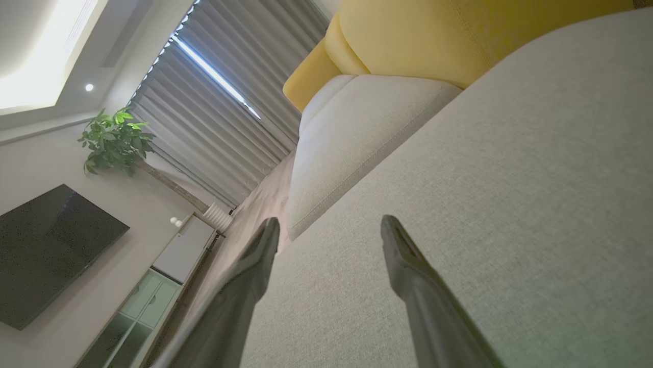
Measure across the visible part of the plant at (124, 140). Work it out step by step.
Actual size ~ 74.8 cm
Edges: (80, 138), (151, 142)
Apparent size = sqrt((151 - 80)**2 + (142 - 138)**2) = 71 px
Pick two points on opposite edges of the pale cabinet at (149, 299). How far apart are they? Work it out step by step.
Actual size ~ 33.8 cm
Edges: (133, 288), (168, 313)
Apparent size = sqrt((168 - 133)**2 + (313 - 288)**2) = 43 px
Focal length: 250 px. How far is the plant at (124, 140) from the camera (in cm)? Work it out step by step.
Distance from the camera = focal length * actual size / apparent size = 250 * 74.8 / 71 = 263.4 cm
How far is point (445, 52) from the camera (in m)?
0.52
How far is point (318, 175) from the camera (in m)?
0.69
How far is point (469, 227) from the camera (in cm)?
20.5
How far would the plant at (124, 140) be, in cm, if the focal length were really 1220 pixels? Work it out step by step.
Distance from the camera = focal length * actual size / apparent size = 1220 * 74.8 / 71 = 1285.3 cm
